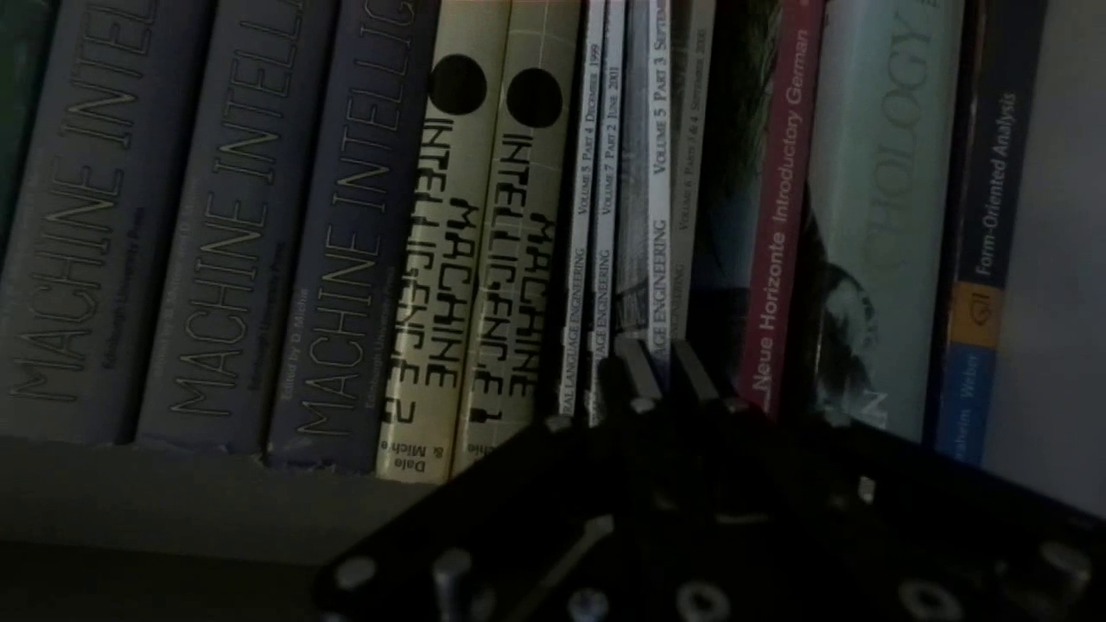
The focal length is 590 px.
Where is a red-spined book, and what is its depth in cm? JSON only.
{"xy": [785, 217], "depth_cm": 20.1}
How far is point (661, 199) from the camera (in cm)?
16.0
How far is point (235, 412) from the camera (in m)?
0.21
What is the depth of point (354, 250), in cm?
22.1
